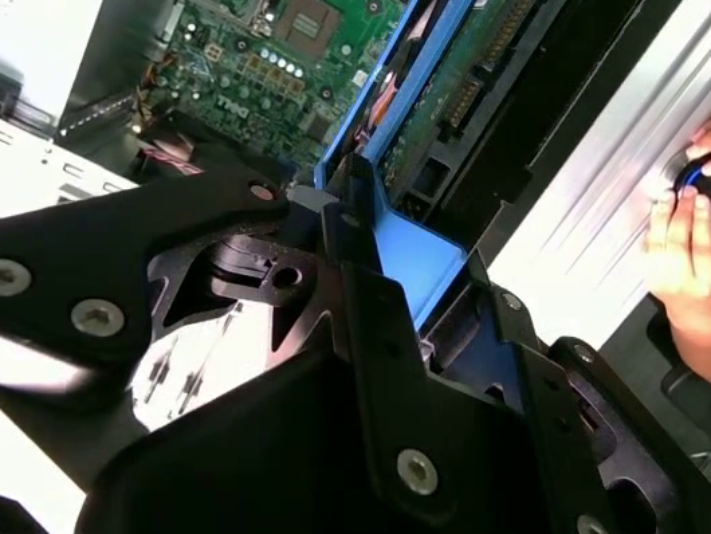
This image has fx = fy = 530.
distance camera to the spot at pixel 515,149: 13 centimeters
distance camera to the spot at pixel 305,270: 11 centimeters
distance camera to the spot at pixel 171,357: 54 centimeters
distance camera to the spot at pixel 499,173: 13 centimeters
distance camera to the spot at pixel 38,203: 30 centimeters
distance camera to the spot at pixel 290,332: 11 centimeters
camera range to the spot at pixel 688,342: 56 centimeters
